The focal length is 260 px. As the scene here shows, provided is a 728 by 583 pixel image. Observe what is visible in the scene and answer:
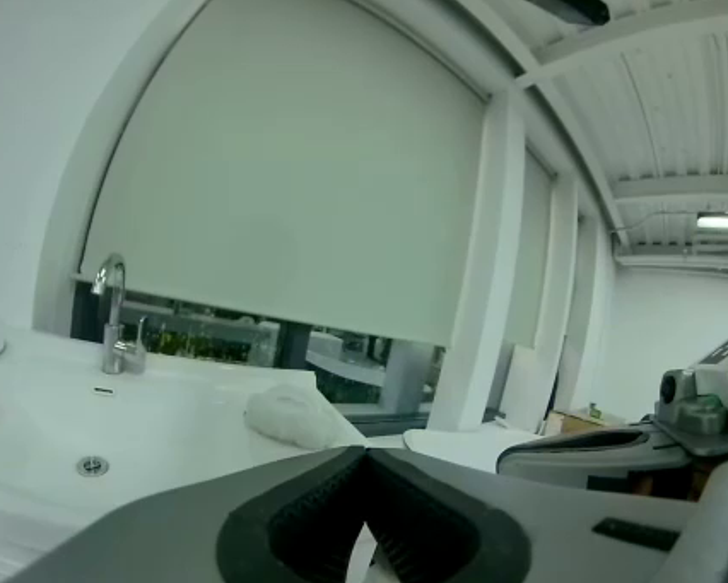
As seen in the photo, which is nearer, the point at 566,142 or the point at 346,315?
the point at 346,315

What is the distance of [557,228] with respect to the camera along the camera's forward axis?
1856 millimetres

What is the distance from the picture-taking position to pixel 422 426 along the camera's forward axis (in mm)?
1440

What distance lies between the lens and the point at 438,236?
1210mm

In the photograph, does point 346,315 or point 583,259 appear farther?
point 583,259

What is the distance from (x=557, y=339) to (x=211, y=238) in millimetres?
2253

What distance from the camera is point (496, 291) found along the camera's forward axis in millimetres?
1229

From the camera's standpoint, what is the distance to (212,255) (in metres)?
0.728

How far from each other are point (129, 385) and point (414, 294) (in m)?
1.051

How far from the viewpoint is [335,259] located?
944mm

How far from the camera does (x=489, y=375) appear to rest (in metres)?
1.241

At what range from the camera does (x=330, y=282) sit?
36.86 inches

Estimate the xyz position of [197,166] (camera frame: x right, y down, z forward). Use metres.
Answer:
(-0.511, -0.399, 0.688)

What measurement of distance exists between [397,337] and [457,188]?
831mm

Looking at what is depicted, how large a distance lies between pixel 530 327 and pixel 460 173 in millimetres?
1284

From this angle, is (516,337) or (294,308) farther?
(516,337)

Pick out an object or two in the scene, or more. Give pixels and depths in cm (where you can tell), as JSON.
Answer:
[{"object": "crumpled white cloth", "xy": [301, 414], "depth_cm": 41.4}, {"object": "basin", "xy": [67, 423]}]

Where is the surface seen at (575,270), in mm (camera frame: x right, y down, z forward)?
(2256, -272, 2326)
